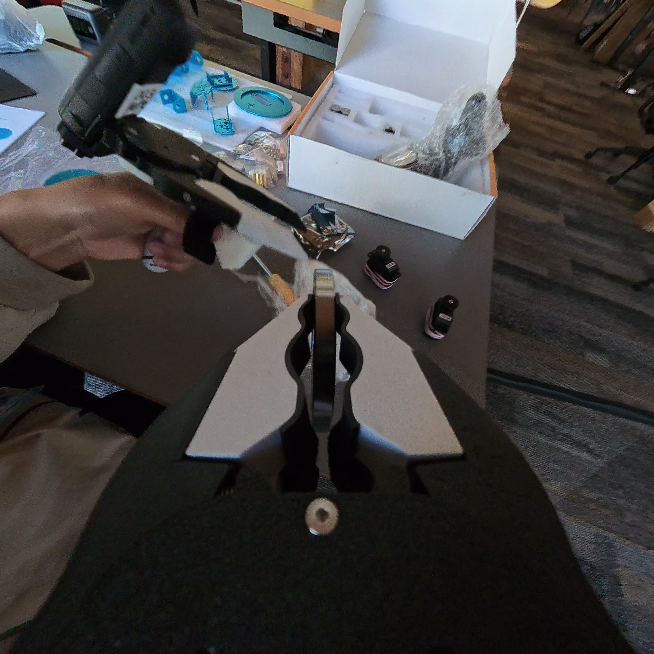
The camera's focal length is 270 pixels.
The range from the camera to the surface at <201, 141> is 0.51 meters.
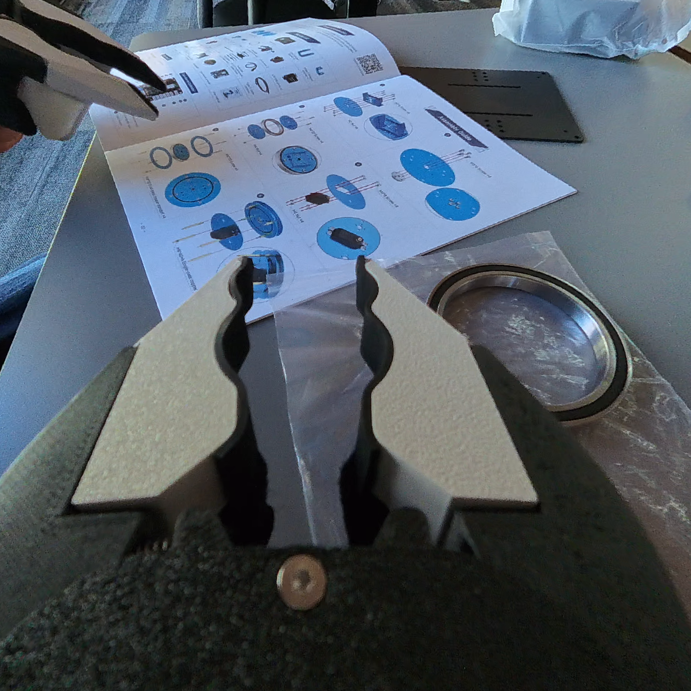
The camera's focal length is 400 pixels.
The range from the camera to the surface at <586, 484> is 0.07 meters.
